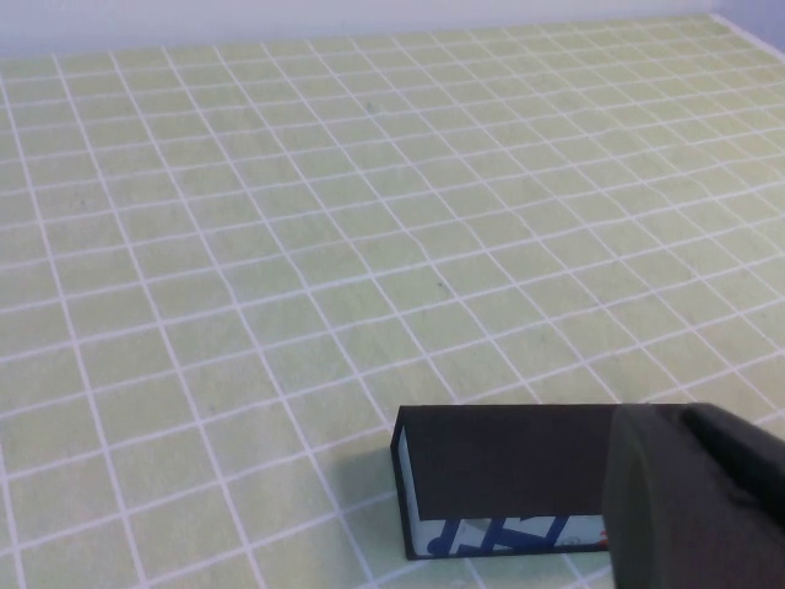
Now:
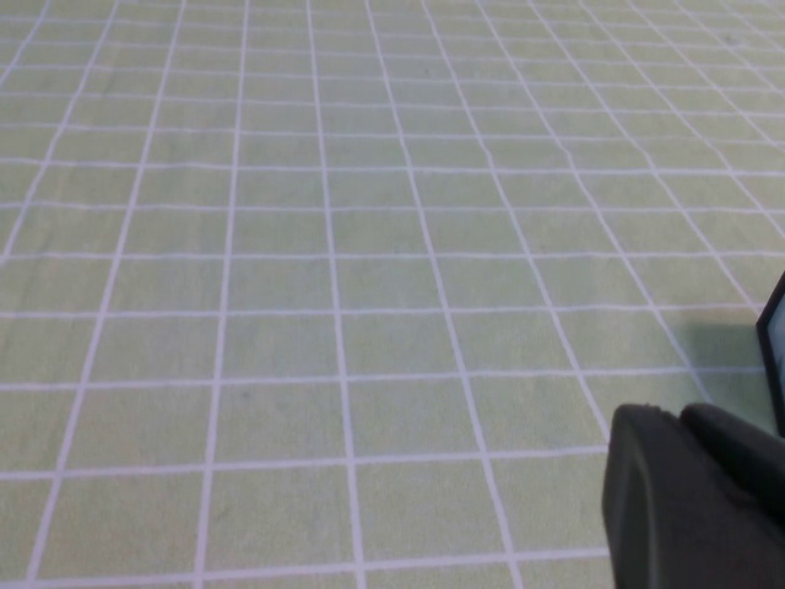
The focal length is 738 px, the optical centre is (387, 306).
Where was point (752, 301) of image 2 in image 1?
[387, 420]
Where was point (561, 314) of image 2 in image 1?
[230, 484]
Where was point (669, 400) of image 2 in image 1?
[322, 552]
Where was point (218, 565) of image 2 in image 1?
out of view
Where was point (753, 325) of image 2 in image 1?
[388, 447]
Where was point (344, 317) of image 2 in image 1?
[23, 552]
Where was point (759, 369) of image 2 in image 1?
[392, 493]
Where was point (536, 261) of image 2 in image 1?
[206, 428]
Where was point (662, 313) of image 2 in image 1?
[316, 456]
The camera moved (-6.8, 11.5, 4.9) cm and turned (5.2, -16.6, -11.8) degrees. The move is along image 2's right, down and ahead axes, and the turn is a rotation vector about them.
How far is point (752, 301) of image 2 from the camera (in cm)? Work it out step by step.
In image 1: (387, 420)
Lens distortion: small
Corrected for the turn = (387, 420) rotated by (-5.2, 16.6, 11.8) degrees = (575, 516)
Parallax in y = 516 - 301 = 215 px
Pixels from centre = 516 - 306 = 210 px
Depth = (focal length * move down - pixels from centre * move ahead) / parallax = (738 * 11.5 - 210 * 4.9) / 215 = (8487 - 1029) / 215 = 7458 / 215 = 34.7 cm
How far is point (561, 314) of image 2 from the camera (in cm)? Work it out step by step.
In image 1: (230, 484)
Lens distortion: small
Corrected for the turn = (230, 484) rotated by (-5.2, 16.6, 11.8) degrees = (404, 537)
Parallax in y = 537 - 314 = 223 px
Pixels from centre = 537 - 306 = 231 px
Depth = (focal length * move down - pixels from centre * move ahead) / parallax = (738 * 11.5 - 231 * 4.9) / 223 = (8487 - 1131.9) / 223 = 7355.1 / 223 = 33.0 cm
